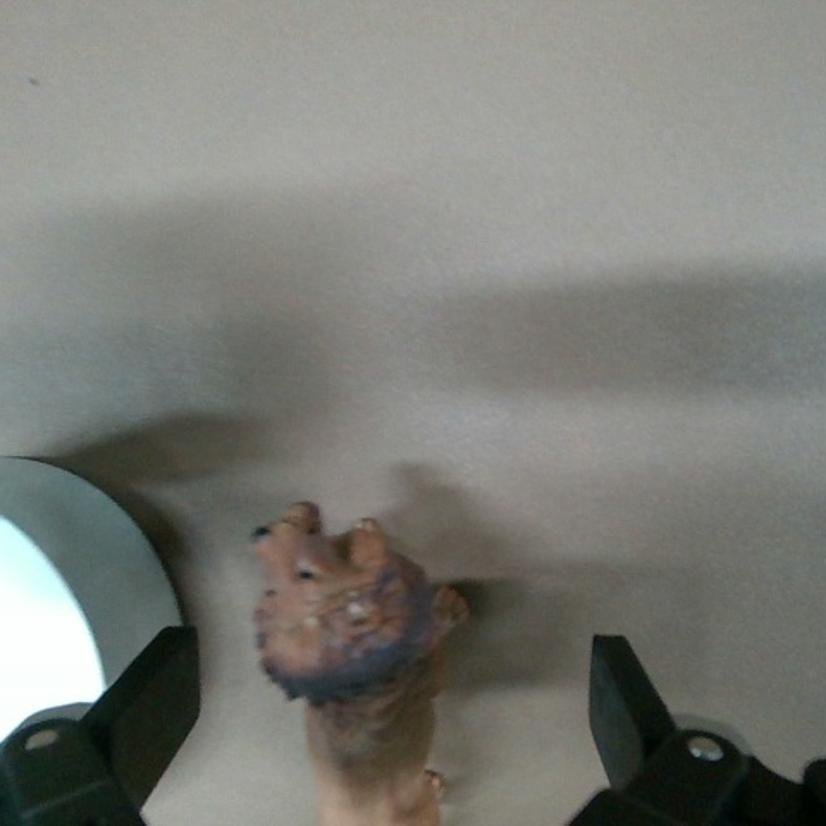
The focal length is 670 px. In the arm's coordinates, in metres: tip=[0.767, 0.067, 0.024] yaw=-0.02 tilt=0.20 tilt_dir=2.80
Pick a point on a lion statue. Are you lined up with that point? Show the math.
Lion statue: pixel (348, 623)
Where the gripper would land: (395, 672)
Error right in the picture ≈ 0.003 m
Error up in the picture ≈ 0.027 m
Picture right, in the arm's axes = (cos(yaw), sin(yaw)) = (cos(-0.02), sin(-0.02)) = (1.000, -0.020)
Picture up, in the arm's axes = (-sin(yaw), cos(yaw)) = (0.020, 1.000)
Move = error right · picture right + error up · picture up = 0.003 · (1.000, -0.020) + 0.027 · (0.020, 1.000) = (0.004, 0.027) m
Goal = tip + move = (0.767, 0.067) + (0.004, 0.027) = (0.771, 0.094) m
Distance to move = √(0.004² + 0.027²) = 0.027 m
Lined up (within 0.02 m)? 0.027 ≥ 0.02, so no
